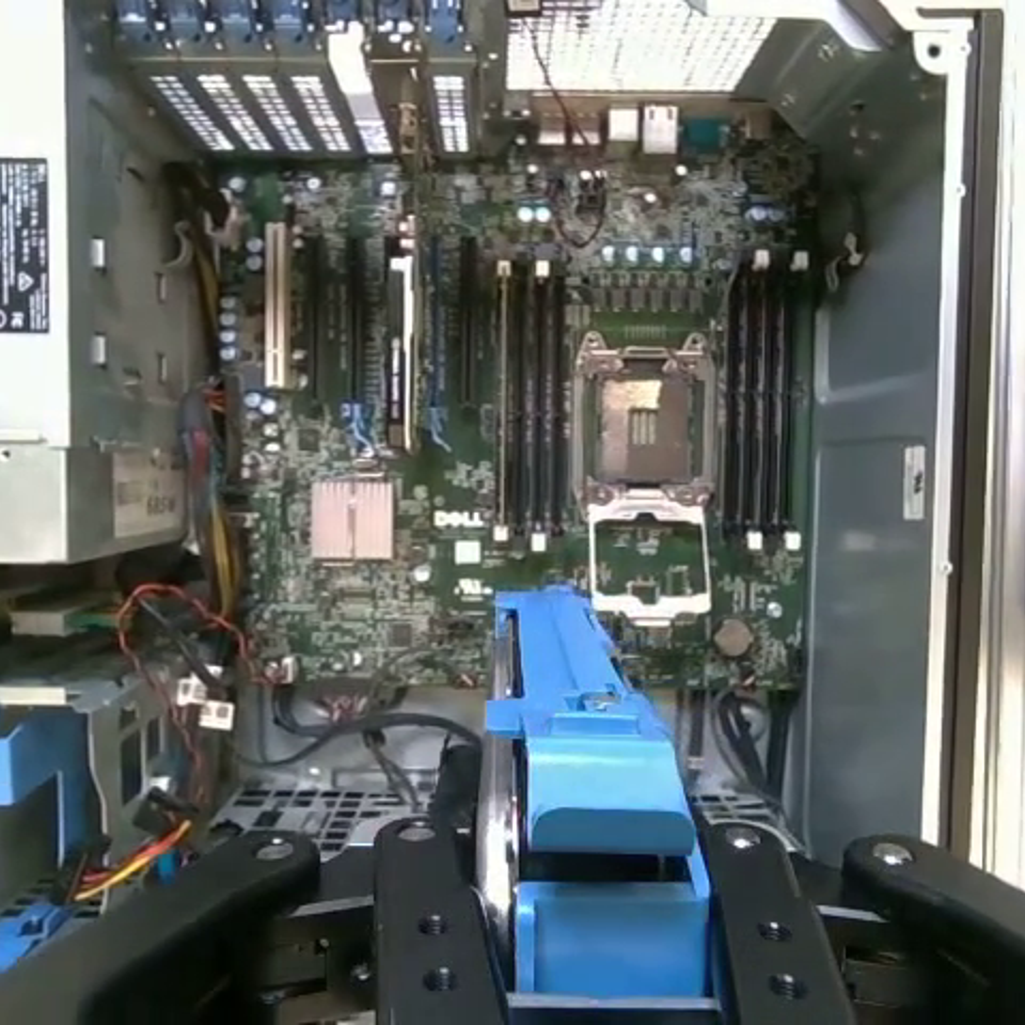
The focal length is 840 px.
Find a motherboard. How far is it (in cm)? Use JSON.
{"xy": [522, 372], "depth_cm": 45.2}
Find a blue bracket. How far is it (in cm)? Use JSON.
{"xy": [1, 769], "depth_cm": 33.0}
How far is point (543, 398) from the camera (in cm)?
45.3
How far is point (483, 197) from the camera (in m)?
0.449
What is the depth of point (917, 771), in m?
0.326
